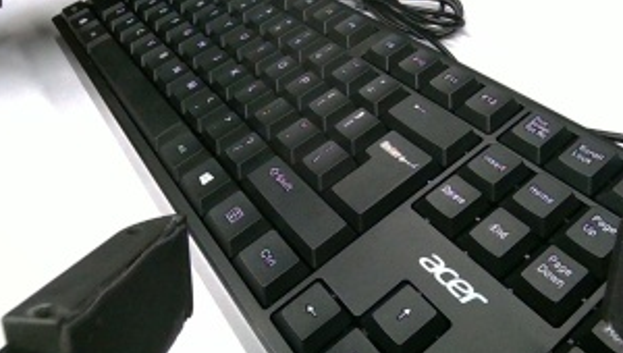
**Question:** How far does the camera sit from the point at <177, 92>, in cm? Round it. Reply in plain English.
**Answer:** Seen from the camera, the point at <177, 92> lies at a depth of 22 cm.

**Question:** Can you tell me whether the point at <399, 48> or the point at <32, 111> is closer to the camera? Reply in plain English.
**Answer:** Of the point at <32, 111> and the point at <399, 48>, the one nearer the lens is the point at <399, 48>.

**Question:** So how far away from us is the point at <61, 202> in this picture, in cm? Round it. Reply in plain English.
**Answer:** Relative to the camera, the point at <61, 202> sits at a depth of 21 cm.

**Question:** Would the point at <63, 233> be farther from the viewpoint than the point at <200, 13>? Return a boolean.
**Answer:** false

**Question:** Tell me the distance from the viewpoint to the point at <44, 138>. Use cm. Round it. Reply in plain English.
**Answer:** The point at <44, 138> appears at a camera distance of 25 cm.

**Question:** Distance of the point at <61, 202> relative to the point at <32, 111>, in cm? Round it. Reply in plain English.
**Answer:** The estimated distance from the point at <61, 202> to the point at <32, 111> is 9 cm.

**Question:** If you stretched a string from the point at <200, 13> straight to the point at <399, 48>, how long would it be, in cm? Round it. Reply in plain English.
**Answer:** Measured in 3D, the distance from the point at <200, 13> to the point at <399, 48> is 13 cm.

